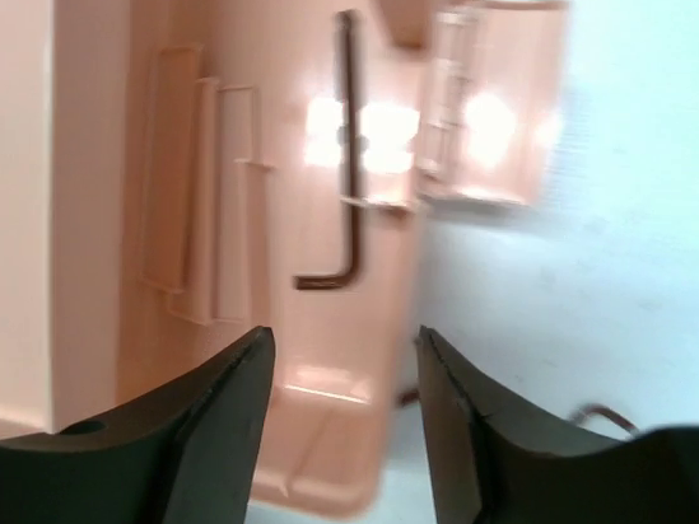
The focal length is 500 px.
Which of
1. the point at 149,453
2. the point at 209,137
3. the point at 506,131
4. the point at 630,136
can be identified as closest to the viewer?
the point at 149,453

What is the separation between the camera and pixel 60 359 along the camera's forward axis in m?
0.202

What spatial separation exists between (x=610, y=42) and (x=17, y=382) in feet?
1.254

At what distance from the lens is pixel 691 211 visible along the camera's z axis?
29.9 cm

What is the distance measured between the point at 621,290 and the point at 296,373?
0.738 ft

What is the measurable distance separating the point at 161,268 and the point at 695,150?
0.352 m

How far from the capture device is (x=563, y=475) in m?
0.043

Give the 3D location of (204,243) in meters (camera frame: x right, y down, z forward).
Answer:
(-0.100, -0.012, 0.347)

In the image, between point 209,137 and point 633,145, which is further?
point 209,137

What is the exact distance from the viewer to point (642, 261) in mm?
307

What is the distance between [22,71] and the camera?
0.232 meters

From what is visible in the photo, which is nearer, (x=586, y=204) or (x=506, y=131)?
(x=506, y=131)

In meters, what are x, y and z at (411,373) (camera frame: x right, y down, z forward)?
(0.044, 0.078, 0.345)

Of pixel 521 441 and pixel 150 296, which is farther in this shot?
pixel 150 296

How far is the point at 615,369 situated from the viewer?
31.7cm

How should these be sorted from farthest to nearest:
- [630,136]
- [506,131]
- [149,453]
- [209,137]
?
1. [209,137]
2. [630,136]
3. [506,131]
4. [149,453]

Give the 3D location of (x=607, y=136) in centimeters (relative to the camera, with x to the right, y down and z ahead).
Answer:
(16.0, -7.7, 30.5)

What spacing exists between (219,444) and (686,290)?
1.039 ft

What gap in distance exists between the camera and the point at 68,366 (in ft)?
0.676

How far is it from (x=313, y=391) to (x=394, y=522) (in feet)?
0.389

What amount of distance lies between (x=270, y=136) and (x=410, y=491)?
270mm

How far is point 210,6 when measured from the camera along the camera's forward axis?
33.9cm

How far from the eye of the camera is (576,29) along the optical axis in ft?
0.989
